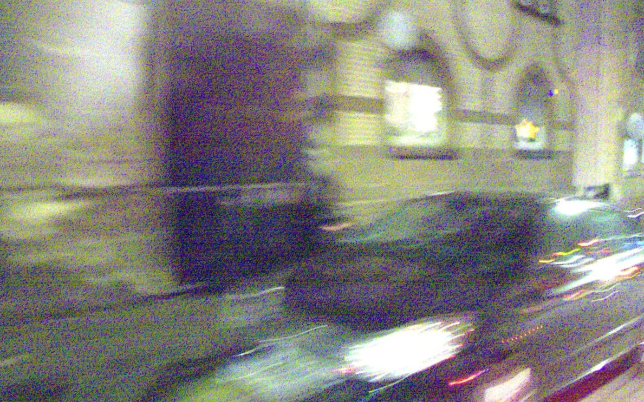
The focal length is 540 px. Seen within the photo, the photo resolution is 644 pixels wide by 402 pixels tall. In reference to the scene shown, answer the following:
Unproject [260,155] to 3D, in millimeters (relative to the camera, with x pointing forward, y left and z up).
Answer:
(8880, 1029, 741)

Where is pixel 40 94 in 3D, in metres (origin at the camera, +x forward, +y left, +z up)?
(4.82, 2.66, 0.97)

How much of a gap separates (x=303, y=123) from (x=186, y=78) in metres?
3.44

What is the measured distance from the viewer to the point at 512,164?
11777 mm

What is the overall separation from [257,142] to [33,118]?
4443 millimetres

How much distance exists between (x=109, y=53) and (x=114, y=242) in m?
1.86

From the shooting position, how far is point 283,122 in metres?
8.43

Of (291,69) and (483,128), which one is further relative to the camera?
(483,128)

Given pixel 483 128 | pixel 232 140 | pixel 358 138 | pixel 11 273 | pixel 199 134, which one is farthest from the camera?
pixel 483 128

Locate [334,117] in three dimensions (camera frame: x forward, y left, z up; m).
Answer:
(7.77, -0.16, 1.17)

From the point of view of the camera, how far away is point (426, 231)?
15.9 feet

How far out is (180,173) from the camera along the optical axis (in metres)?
10.7

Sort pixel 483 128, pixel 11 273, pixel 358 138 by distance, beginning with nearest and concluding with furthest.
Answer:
pixel 11 273 → pixel 358 138 → pixel 483 128

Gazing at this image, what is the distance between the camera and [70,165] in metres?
5.08

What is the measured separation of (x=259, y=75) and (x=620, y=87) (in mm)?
12164

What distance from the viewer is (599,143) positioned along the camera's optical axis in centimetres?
1673

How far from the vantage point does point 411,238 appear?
4.71m

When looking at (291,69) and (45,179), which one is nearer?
(45,179)

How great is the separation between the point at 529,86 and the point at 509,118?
1556 mm

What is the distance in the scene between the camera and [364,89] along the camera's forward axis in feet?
27.0

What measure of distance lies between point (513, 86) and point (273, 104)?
18.8ft

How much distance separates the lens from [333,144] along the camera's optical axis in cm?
780
